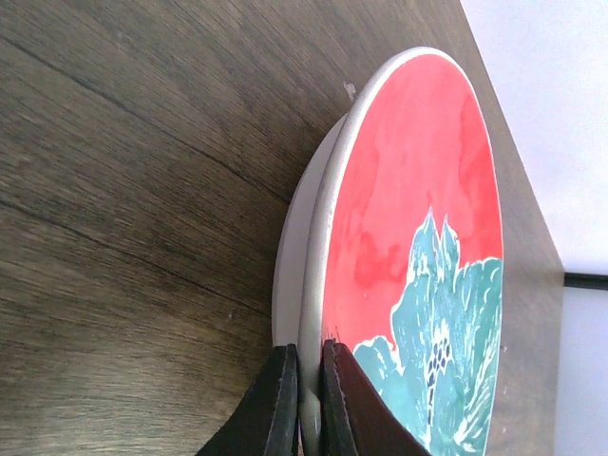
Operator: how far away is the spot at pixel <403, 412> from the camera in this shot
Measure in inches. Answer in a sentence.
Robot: The distance from the camera to the spot at pixel <403, 412> is 7.0 inches.
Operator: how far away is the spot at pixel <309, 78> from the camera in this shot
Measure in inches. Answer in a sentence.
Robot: The distance from the camera to the spot at pixel <309, 78> is 6.0 inches.
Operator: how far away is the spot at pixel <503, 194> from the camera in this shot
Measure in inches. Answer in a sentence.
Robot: The distance from the camera to the spot at pixel <503, 194> is 16.1 inches.
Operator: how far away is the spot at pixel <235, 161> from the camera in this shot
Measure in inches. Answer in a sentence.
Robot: The distance from the camera to the spot at pixel <235, 161> is 4.8 inches.
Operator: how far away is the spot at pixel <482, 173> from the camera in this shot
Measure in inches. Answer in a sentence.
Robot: The distance from the camera to the spot at pixel <482, 173> is 8.7 inches.
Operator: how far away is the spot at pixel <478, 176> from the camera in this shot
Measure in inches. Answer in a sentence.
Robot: The distance from the camera to the spot at pixel <478, 176> is 8.7 inches.
